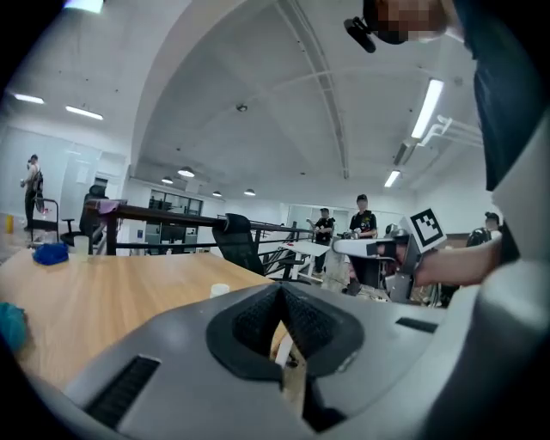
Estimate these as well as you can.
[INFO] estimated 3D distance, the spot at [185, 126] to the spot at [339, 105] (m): 4.07
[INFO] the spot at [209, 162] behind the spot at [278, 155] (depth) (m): 0.84
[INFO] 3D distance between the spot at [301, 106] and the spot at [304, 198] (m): 3.92
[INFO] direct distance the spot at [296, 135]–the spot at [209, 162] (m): 4.14
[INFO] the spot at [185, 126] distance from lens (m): 2.88
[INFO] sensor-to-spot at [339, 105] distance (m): 1.88
